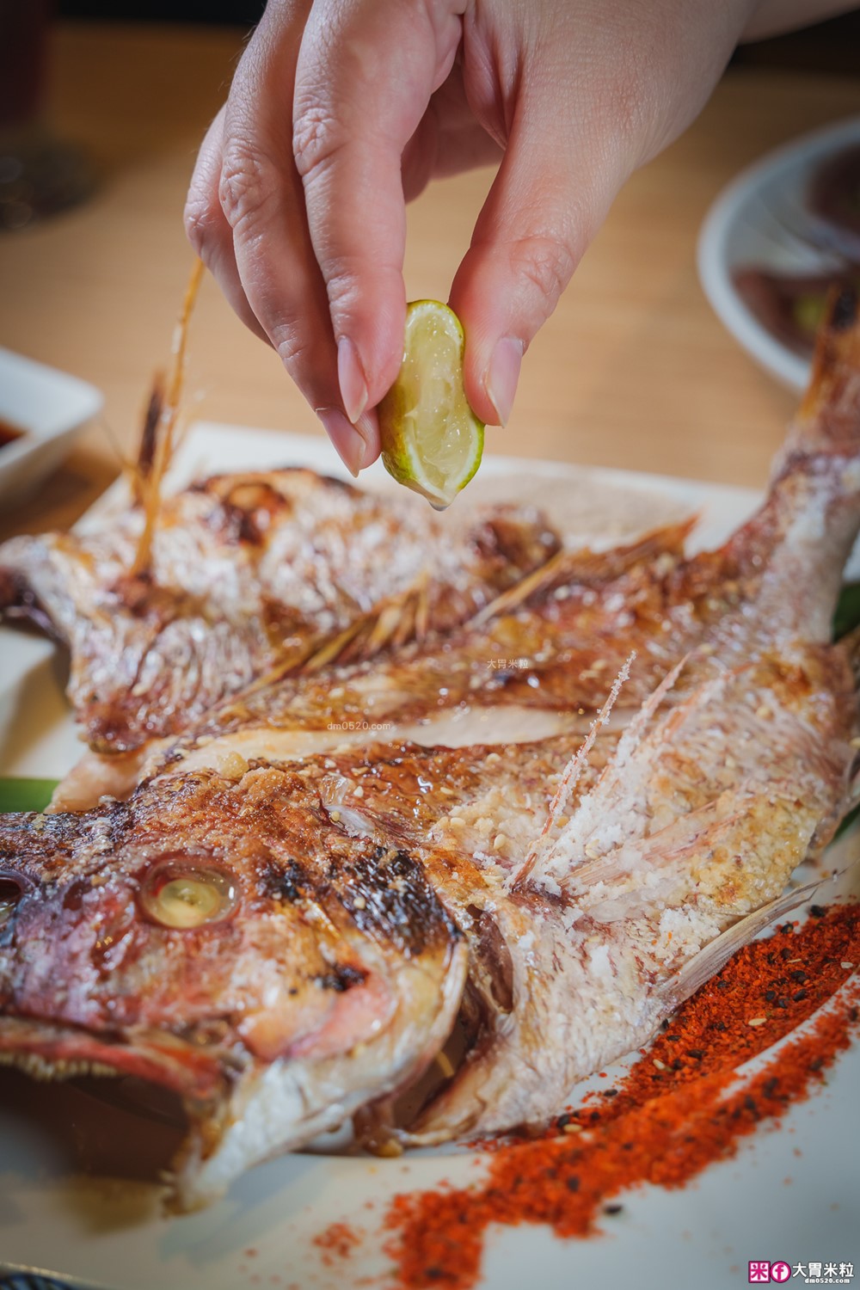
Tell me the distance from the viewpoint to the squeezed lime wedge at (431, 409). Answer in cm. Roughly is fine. Approximately 30cm
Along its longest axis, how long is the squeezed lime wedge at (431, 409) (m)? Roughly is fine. Approximately 0.04m
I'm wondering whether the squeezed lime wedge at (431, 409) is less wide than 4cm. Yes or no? Yes
